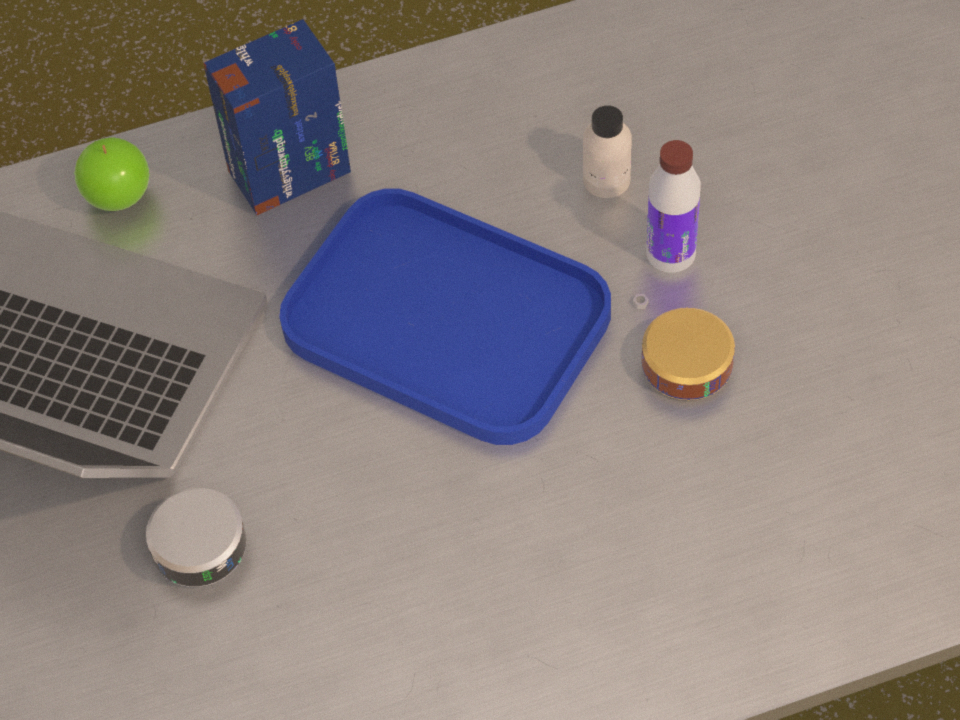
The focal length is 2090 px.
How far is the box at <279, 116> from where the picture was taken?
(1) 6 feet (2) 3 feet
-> 1
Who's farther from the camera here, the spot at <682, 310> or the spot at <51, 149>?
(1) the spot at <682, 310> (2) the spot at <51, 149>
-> 2
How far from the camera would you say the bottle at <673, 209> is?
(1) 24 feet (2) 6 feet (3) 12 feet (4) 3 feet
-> 2
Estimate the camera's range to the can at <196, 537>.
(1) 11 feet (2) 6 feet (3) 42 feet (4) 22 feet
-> 2
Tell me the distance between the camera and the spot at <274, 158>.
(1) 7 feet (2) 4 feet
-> 1
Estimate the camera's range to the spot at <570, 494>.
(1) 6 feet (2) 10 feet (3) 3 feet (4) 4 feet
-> 1
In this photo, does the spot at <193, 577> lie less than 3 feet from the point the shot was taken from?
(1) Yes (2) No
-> 2
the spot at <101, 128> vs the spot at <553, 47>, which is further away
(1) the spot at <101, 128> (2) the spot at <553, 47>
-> 1
